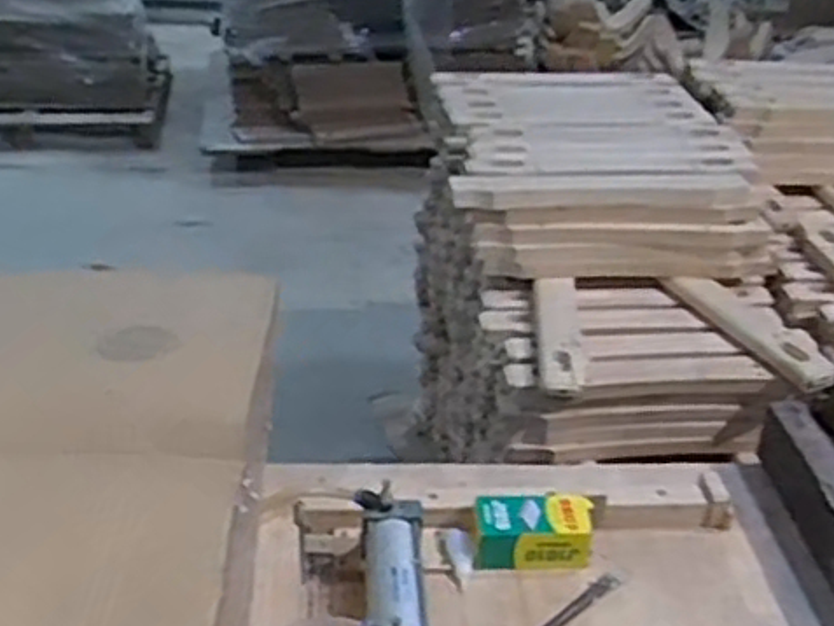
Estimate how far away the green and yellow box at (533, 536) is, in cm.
106.9
